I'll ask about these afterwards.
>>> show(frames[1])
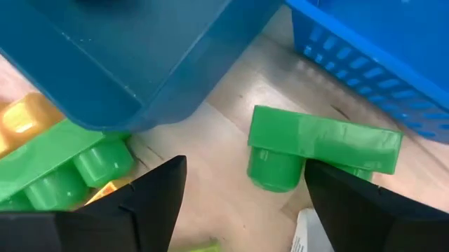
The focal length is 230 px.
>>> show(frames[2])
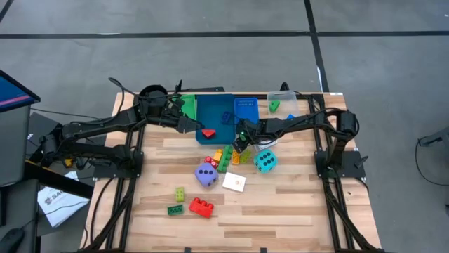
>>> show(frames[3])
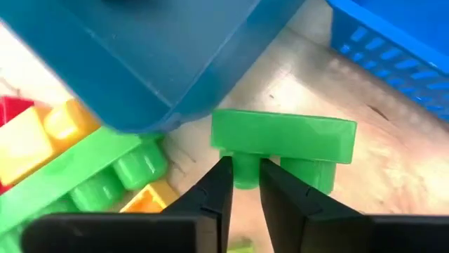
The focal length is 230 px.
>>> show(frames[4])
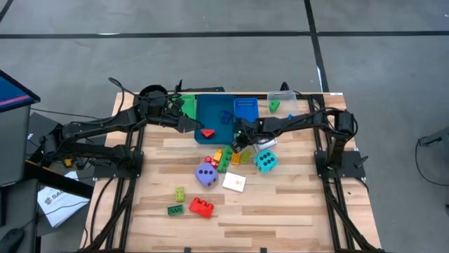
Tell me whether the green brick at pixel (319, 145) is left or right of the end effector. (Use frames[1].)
right
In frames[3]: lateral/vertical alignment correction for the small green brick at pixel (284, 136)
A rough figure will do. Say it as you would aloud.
two centimetres right, then two centimetres up
